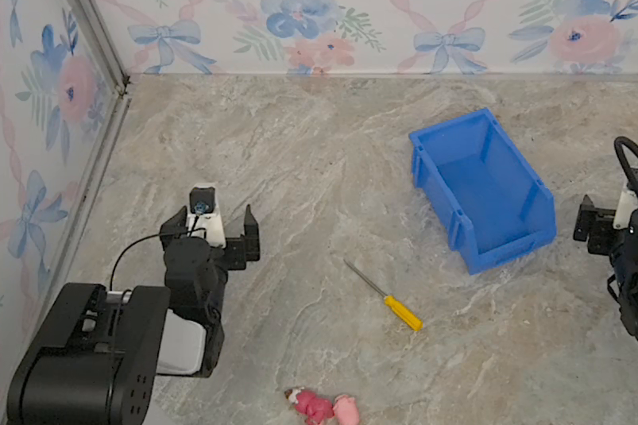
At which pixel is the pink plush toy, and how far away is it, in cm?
(315, 410), 79.3 cm
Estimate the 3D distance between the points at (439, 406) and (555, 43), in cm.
73.0
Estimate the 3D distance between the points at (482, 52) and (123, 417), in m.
0.953
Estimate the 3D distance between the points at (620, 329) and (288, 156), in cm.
62.4
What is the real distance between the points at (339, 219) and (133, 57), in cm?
57.1
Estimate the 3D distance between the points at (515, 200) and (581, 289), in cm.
17.2
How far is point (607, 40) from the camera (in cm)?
118.7
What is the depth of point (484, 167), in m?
1.081
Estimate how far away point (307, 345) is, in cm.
88.1
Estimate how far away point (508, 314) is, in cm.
91.4
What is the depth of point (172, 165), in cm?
108.9
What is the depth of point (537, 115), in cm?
116.8
